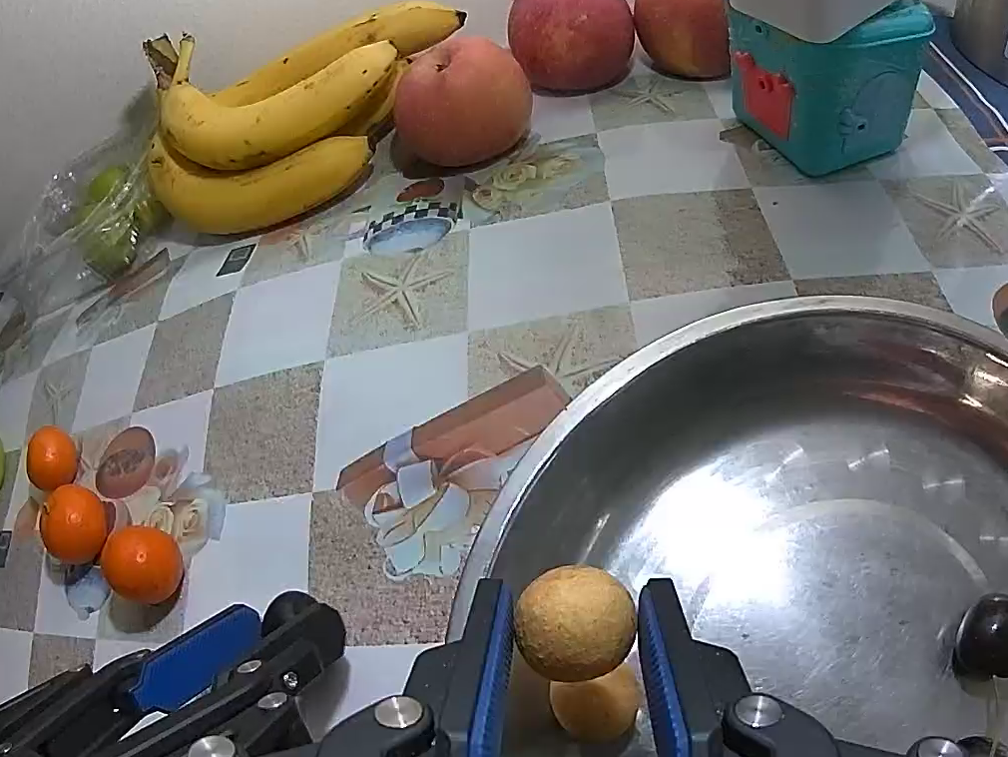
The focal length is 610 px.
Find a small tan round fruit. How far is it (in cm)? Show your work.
Position in the image: (573, 611)
Opposite edges: (575, 565), (575, 681)
Apparent size = 681 - 565 = 116 px
Real size ~ 2.3 cm
Distance from the camera = focal length * real size / apparent size = 610 * 2.3 / 116 = 12.1 cm
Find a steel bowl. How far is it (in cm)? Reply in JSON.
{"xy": [833, 471], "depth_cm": 19.2}
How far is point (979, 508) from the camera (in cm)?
17.5
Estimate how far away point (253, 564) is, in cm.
21.8
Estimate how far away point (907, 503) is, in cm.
18.2
